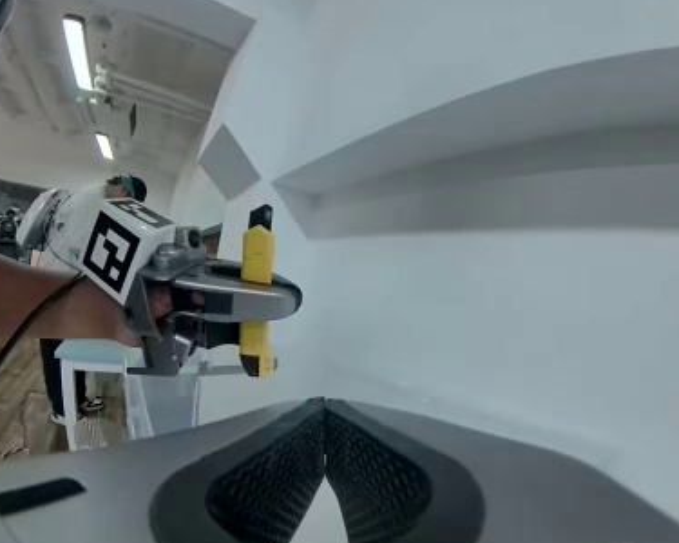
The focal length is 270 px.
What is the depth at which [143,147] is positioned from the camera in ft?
11.560

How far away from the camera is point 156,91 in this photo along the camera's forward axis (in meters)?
1.988

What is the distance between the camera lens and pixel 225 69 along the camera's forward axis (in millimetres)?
2016

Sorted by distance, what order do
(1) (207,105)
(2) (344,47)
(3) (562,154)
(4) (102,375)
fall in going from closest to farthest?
(3) (562,154) → (2) (344,47) → (4) (102,375) → (1) (207,105)

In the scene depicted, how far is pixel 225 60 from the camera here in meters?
1.913

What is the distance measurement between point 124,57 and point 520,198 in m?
3.293

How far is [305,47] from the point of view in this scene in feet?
2.499

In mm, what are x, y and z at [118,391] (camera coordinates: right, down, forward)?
(-1679, 924, 1621)

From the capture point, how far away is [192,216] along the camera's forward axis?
2057 mm

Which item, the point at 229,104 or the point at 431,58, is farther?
the point at 229,104

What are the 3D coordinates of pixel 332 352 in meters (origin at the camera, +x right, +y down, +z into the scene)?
(-0.017, 0.203, 0.671)

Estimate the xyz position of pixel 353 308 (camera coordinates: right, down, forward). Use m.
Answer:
(0.034, 0.087, 0.635)

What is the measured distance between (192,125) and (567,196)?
12.464ft

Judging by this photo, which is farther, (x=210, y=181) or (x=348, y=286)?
(x=210, y=181)

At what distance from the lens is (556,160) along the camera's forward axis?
340 millimetres

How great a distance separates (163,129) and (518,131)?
4.109 m

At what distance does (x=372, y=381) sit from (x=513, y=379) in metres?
0.290

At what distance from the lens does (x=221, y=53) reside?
6.002 ft

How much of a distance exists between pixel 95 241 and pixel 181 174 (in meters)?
4.403

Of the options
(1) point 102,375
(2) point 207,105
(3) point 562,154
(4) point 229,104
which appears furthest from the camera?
(2) point 207,105

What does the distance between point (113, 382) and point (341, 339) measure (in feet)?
7.254

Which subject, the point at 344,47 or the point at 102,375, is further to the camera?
the point at 102,375

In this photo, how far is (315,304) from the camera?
2.452 feet
